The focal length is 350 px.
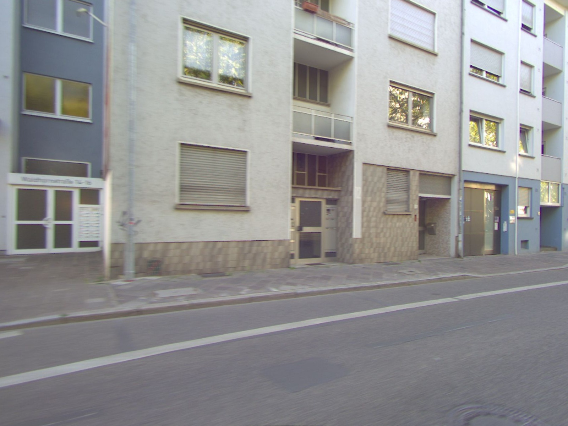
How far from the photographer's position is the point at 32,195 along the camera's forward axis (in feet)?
36.7

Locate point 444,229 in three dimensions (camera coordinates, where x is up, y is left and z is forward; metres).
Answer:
(-0.64, -6.42, 13.87)

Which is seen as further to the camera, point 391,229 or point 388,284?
point 391,229

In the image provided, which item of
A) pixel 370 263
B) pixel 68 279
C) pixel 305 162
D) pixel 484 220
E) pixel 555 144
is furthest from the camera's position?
pixel 555 144

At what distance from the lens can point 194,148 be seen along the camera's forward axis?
861 centimetres

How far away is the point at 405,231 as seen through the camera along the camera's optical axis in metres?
12.3

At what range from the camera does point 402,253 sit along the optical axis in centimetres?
1219

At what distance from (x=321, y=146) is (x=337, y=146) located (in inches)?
20.3

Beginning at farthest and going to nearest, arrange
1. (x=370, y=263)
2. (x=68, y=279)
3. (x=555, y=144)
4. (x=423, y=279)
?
(x=555, y=144)
(x=370, y=263)
(x=423, y=279)
(x=68, y=279)

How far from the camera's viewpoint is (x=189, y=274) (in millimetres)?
8113

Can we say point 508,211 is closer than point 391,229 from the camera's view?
No

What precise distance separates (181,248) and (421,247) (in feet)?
34.0

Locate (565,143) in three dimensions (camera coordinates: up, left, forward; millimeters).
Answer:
(3506, -14842, 18223)

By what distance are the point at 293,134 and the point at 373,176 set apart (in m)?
3.23

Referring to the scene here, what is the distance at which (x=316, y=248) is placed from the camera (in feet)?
41.6

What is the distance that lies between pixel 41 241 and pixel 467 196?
15.8 m

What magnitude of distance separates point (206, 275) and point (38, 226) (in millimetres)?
7049

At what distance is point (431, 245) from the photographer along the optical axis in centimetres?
1441

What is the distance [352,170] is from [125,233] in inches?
266

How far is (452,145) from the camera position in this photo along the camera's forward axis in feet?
44.2

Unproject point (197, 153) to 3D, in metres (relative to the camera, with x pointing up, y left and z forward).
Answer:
(1.41, 2.13, 8.65)

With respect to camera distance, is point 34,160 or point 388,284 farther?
point 34,160

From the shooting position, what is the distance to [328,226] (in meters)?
11.5
